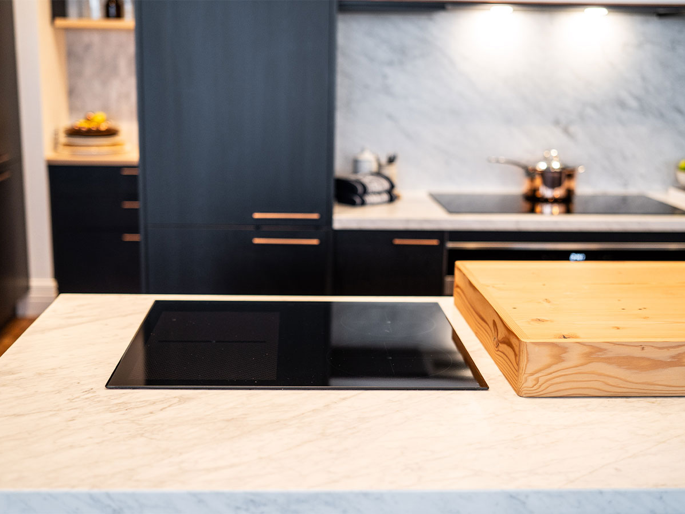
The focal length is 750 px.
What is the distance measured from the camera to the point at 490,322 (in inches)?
55.0

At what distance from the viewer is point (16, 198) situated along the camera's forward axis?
3830 millimetres

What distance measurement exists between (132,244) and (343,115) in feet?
4.42

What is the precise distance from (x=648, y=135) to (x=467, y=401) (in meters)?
2.74

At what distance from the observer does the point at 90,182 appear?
12.6ft

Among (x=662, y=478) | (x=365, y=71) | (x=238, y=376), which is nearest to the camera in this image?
(x=662, y=478)

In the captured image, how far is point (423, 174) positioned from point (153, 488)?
8.96 feet

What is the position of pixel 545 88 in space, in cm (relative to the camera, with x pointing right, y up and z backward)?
(94, 78, -344)

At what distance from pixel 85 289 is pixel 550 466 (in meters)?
3.43

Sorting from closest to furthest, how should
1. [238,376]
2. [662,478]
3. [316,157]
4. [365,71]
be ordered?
[662,478], [238,376], [316,157], [365,71]

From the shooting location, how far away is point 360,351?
1400 mm

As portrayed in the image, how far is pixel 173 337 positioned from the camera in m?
1.45

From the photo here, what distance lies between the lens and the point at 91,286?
3.99 m

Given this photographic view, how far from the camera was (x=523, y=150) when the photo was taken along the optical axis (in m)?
3.51

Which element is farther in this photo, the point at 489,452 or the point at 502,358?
the point at 502,358

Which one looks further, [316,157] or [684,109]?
[684,109]

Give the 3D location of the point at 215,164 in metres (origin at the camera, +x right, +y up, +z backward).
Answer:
(-0.49, 0.35, -2.86)

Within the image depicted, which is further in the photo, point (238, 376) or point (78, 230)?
point (78, 230)

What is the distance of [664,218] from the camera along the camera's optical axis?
2.92 meters

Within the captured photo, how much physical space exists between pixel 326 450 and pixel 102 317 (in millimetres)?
728

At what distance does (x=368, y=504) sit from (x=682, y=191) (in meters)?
2.87

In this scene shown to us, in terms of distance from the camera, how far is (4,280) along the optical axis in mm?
3709

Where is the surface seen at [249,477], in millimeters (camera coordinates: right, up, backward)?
(-121, -287, -969)
